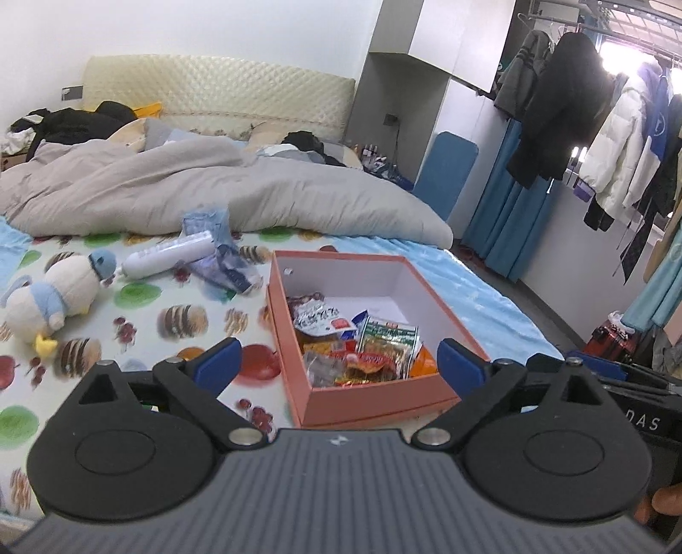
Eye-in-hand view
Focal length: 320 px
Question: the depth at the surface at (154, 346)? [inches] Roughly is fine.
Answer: 19

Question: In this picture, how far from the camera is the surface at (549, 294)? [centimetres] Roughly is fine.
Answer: 209

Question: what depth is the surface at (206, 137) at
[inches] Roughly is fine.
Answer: 37

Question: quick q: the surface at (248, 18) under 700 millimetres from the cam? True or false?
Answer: false

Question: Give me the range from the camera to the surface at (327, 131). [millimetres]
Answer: 2070

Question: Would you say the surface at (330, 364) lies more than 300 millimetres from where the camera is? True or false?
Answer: true

